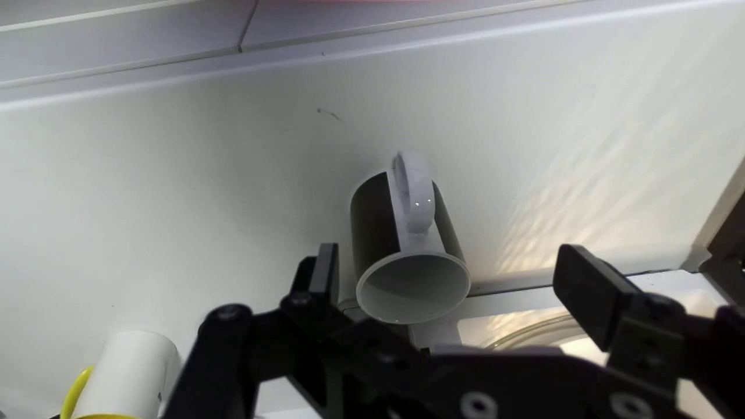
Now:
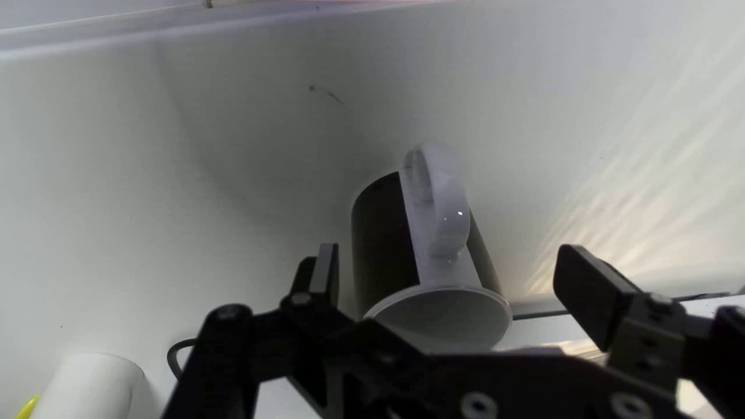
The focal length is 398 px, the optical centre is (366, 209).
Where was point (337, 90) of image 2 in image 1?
[337, 111]
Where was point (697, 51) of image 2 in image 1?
[606, 76]
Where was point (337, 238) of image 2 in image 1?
[337, 229]
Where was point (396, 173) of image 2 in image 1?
[384, 173]
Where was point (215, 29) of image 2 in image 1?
[248, 70]
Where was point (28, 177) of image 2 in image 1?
[100, 181]
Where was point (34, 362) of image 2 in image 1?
[84, 340]
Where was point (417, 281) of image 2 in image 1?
[398, 250]
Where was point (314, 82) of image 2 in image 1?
[319, 106]
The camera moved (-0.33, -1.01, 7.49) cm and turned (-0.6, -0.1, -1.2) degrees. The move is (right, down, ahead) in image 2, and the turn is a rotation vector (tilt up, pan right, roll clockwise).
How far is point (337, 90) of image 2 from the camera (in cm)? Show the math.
Same point in image 1: (337, 111)
Lens distortion: small
With the camera's turn undone = (337, 111) rotated by (0.6, 0.1, 1.2) degrees = (340, 106)
Shift in y = 106 − 90 = 16 px
Pixels from centre = 106 − 209 = -103 px
Depth = (focal length × move down − pixels from centre × move ahead) ÷ shift = (398 × (-1.01) − (-103) × 7.49) ÷ 16 = (-401.98 − (-771.47)) ÷ 16 = 369.49 ÷ 16 = 23.1 cm
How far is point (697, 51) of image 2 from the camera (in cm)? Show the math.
Same point in image 1: (606, 76)
Lens distortion: small
With the camera's turn undone = (606, 76) rotated by (0.6, 0.1, 1.2) degrees = (611, 76)
Shift in x = 611 − 697 = -86 px
Pixels from centre = 611 − 366 = 245 px
Depth = (focal length × move right − pixels from centre × move ahead) ÷ shift = (398 × (-0.33) − 245 × 7.49) ÷ (-86) = (-131.34 − 1835.05) ÷ (-86) = -1966.39 ÷ (-86) = 22.9 cm
